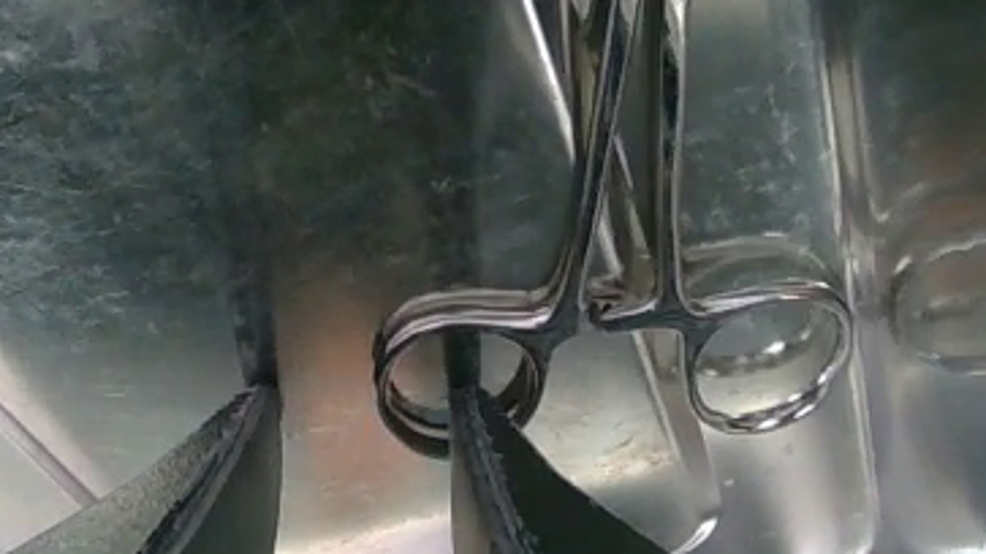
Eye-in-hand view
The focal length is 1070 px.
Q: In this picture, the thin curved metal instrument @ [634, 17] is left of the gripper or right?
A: right
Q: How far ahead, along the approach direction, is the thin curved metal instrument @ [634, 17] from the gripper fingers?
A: around 0.9 centimetres
